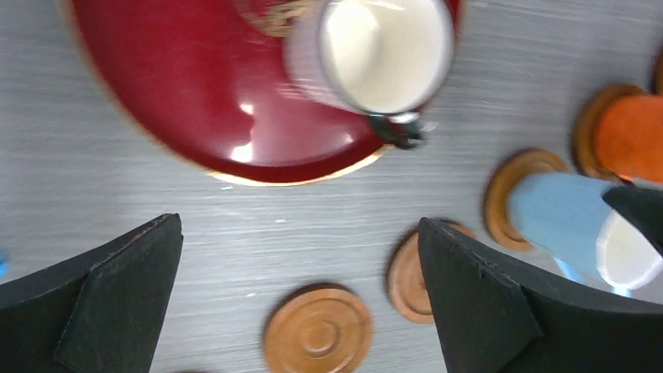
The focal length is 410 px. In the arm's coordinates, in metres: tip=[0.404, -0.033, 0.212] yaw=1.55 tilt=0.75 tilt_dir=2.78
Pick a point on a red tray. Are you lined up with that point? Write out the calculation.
Red tray: at (188, 66)
Spot straight below the gripper: (232, 156)
Error right in the image ≈ -0.031 m
Error up in the image ≈ 0.070 m
Image right, in the arm's axes = (cos(yaw), sin(yaw)) = (cos(1.55), sin(1.55)) = (0.021, 1.000)
Image up, in the arm's axes = (-sin(yaw), cos(yaw)) = (-1.000, 0.021)
Move = error right × image right + error up × image up = -0.031 × (0.021, 1.000) + 0.070 × (-1.000, 0.021) = (-0.071, -0.030) m
Target = tip + move = (0.404, -0.033) + (-0.071, -0.030) = (0.333, -0.063) m
Distance to move = √((-0.071)² + (-0.030)²) = 0.077 m
Lined up (within 0.02 m)? 0.077 ≥ 0.02, so no
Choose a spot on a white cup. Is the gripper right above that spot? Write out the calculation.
White cup: at (370, 41)
Spot straight below the gripper: (232, 156)
Error right in the image ≈ 0.103 m
Error up in the image ≈ 0.089 m
Image right, in the arm's axes = (cos(yaw), sin(yaw)) = (cos(1.55), sin(1.55)) = (0.021, 1.000)
Image up, in the arm's axes = (-sin(yaw), cos(yaw)) = (-1.000, 0.021)
Move = error right × image right + error up × image up = 0.103 × (0.021, 1.000) + 0.089 × (-1.000, 0.021) = (-0.087, 0.105) m
Target = tip + move = (0.404, -0.033) + (-0.087, 0.105) = (0.317, 0.072) m
Distance to move = √((-0.087)² + 0.105²) = 0.136 m
Lined up (within 0.02 m)? 0.136 ≥ 0.02, so no
